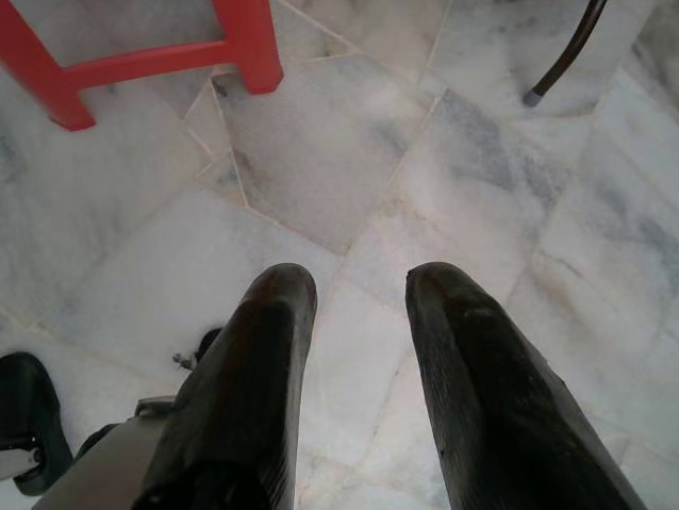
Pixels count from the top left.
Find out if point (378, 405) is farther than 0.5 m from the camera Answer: yep
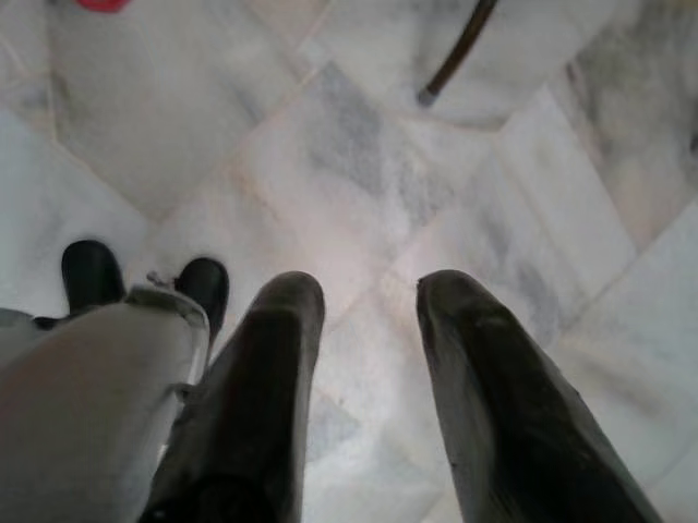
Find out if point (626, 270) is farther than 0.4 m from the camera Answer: yep
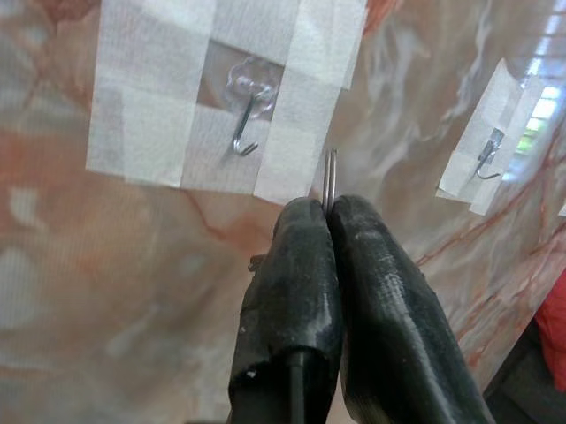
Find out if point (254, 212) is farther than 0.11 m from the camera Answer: yep
